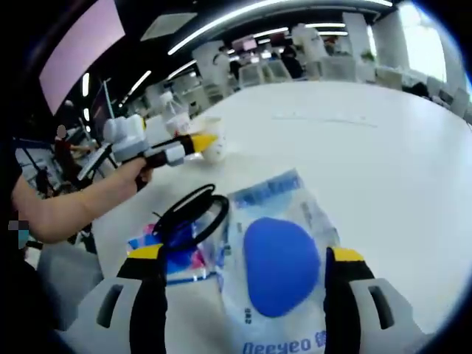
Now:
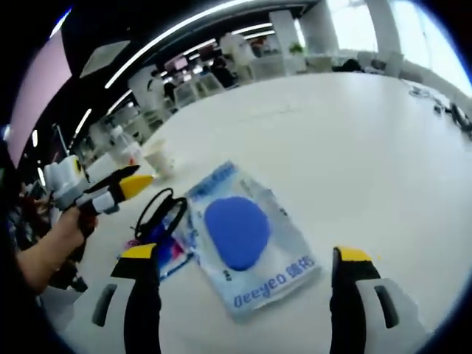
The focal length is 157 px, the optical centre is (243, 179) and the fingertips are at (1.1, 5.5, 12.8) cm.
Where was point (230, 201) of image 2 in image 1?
[282, 225]
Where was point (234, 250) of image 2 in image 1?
[266, 291]
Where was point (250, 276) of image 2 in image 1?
[272, 327]
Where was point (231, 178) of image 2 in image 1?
[292, 195]
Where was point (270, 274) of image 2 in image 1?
[295, 334]
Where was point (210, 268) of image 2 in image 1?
[231, 299]
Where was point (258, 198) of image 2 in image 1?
[318, 233]
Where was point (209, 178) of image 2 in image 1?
[265, 185]
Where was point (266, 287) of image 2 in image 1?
[285, 348]
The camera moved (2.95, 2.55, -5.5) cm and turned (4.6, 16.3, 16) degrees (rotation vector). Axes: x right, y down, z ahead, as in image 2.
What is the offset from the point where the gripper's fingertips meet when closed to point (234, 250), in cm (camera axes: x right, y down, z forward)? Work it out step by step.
In image 1: (266, 291)
Lens distortion: too large to triangulate
Estimated depth ≈ 16.7 cm
Right of the camera ≈ -0.9 cm
Down from the camera ≈ 8.1 cm
From the fingertips = (right, down, depth) - fingertips = (-0.9, 8.1, 16.7) - (1.1, 5.5, 12.8) = (-2.0, 2.6, 3.9) cm
Is that point where the fingertips would close? no
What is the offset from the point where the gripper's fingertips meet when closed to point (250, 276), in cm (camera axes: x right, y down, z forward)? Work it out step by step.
In image 1: (272, 327)
Lens distortion: too large to triangulate
Estimated depth ≈ 14.3 cm
Right of the camera ≈ 0.8 cm
Down from the camera ≈ 10.3 cm
From the fingertips = (right, down, depth) - fingertips = (0.8, 10.3, 14.3) - (1.1, 5.5, 12.8) = (-0.3, 4.8, 1.5) cm
Is that point where the fingertips would close? no
